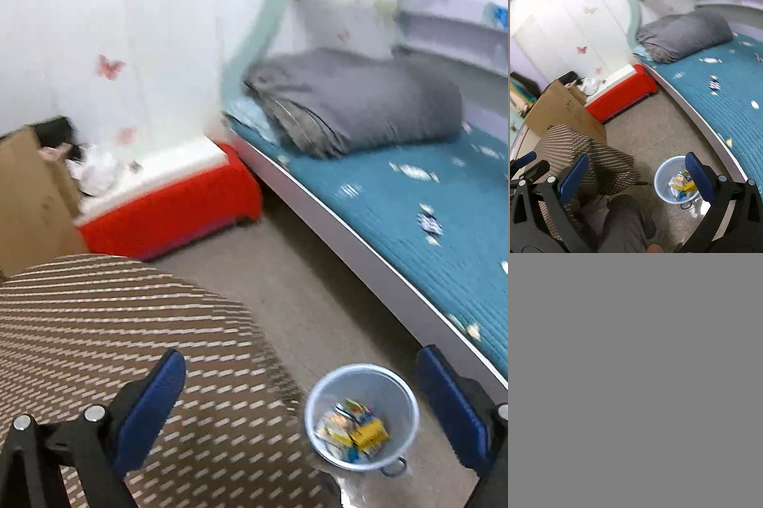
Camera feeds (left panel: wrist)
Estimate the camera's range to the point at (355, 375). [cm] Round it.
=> 63 cm
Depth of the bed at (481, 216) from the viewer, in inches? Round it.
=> 27 in
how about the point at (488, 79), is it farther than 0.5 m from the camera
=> yes
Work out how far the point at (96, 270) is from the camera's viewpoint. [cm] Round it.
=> 30 cm
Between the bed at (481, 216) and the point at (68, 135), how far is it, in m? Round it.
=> 1.54 m
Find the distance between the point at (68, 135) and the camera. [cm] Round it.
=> 99 cm
